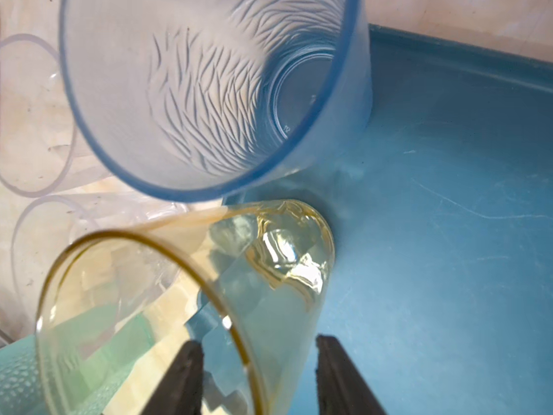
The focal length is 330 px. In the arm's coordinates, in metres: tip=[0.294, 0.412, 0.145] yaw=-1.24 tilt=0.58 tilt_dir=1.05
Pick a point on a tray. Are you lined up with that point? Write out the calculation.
Tray: at (521, 203)
Spot straight below the gripper: (335, 260)
Gap right in the image ~ 0.094 m
Gap up in the image ~ 0.037 m
Image right, in the arm's axes = (cos(yaw), sin(yaw)) = (cos(-1.24), sin(-1.24)) = (0.325, -0.946)
Image up, in the arm's axes = (-sin(yaw), cos(yaw)) = (0.946, 0.325)
Move = gap right * image right + gap up * image up = 0.094 * (0.325, -0.946) + 0.037 * (0.946, 0.325) = (0.066, -0.077) m
New position = tip + move = (0.294, 0.412) + (0.066, -0.077) = (0.360, 0.335) m
Length of the move = sqrt(0.066**2 + (-0.077)**2) = 0.101 m
Lined up (within 0.02 m)? 0.101 >= 0.02, so no
